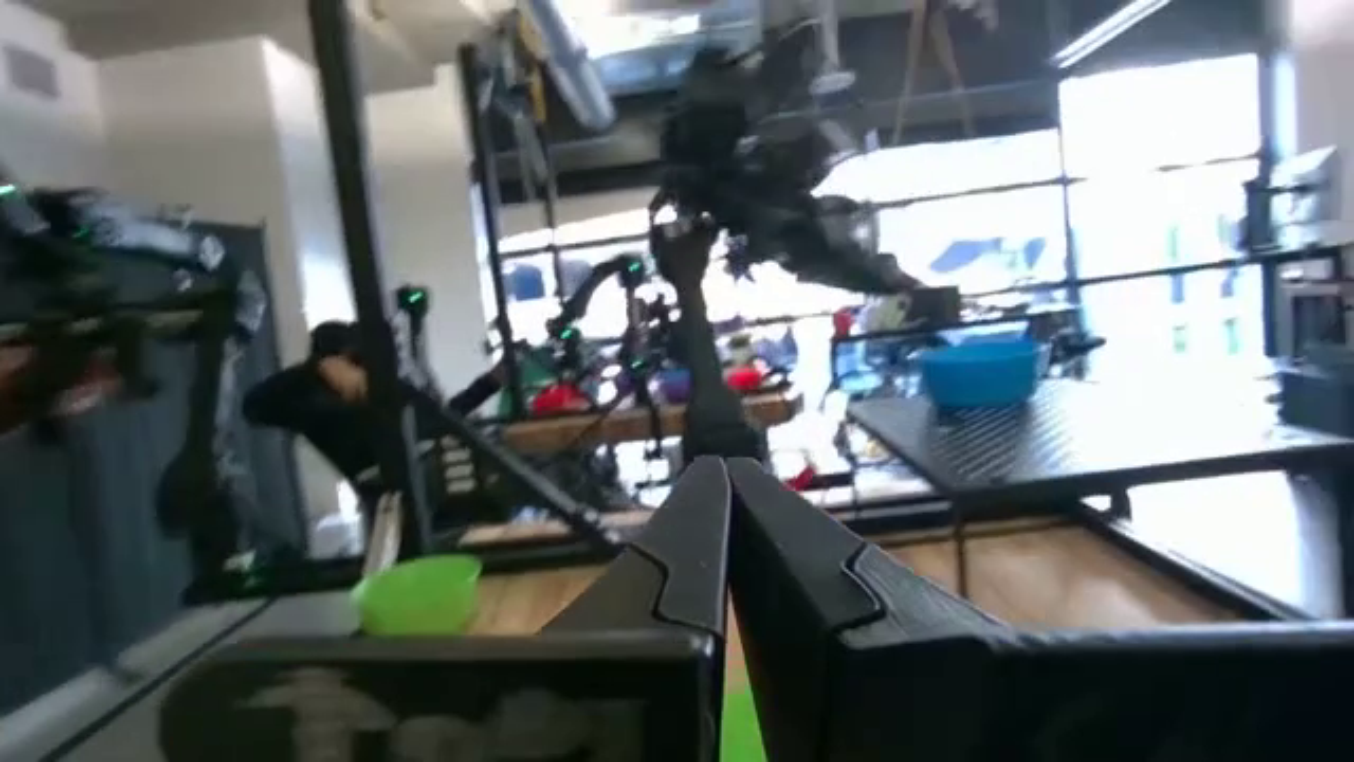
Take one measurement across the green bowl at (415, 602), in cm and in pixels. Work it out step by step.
True size ≈ 11.8 cm
Opposite edges: (352, 594), (474, 594)
Size in the image = 474 - 352 = 122 px
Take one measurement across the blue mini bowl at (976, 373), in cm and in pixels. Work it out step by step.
True size ≈ 9.8 cm
Opposite edges: (923, 380), (1037, 370)
Size in the image = sqrt((1037 - 923)^2 + (380 - 370)^2) = 114 px
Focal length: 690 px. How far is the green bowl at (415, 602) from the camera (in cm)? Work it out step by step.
Distance from the camera = focal length * true size / size in the image = 690 * 11.8 / 122 = 66.7 cm
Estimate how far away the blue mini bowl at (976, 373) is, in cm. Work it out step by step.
Distance from the camera = focal length * true size / size in the image = 690 * 9.8 / 114 = 59.3 cm
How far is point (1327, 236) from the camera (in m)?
3.286
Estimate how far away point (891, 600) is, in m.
0.064
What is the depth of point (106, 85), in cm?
309.9
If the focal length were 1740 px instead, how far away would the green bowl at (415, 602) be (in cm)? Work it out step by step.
Distance from the camera = focal length * true size / size in the image = 1740 * 11.8 / 122 = 168.3 cm
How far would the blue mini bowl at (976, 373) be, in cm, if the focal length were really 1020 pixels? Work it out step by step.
Distance from the camera = focal length * true size / size in the image = 1020 * 9.8 / 114 = 87.7 cm
